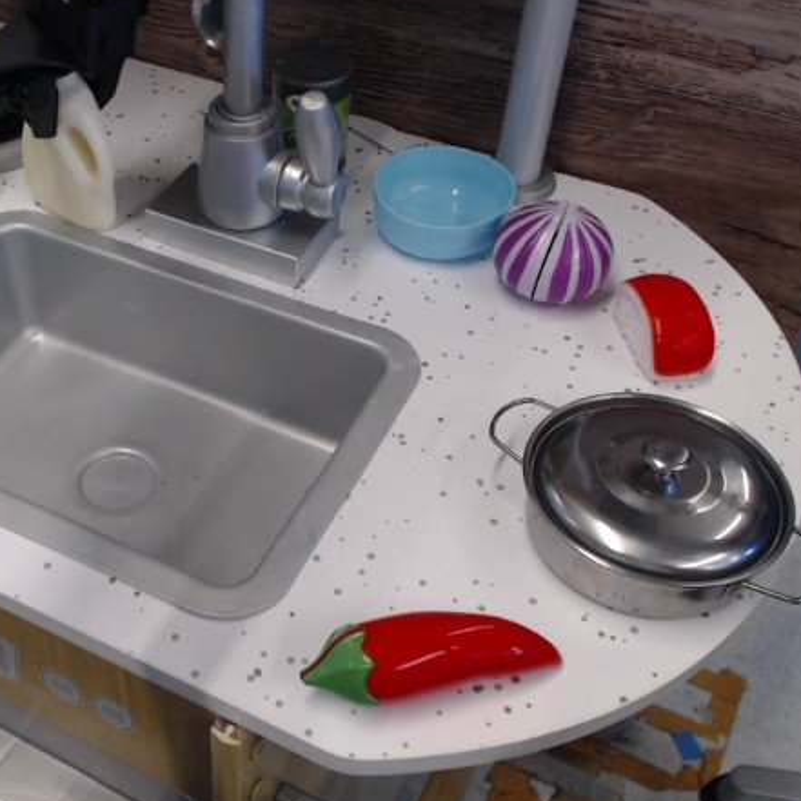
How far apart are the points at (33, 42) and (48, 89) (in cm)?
2.6
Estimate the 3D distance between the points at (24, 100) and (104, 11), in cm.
7.5
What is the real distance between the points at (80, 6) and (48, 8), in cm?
2.8
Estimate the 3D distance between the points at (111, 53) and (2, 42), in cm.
4.9
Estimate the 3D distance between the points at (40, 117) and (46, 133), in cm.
1.8
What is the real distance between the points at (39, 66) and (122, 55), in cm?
4.0
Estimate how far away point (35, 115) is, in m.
0.525
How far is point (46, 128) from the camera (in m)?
0.543
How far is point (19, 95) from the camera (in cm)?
51.7
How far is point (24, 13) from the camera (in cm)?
49.9
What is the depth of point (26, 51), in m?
0.491
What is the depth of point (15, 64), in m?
0.487
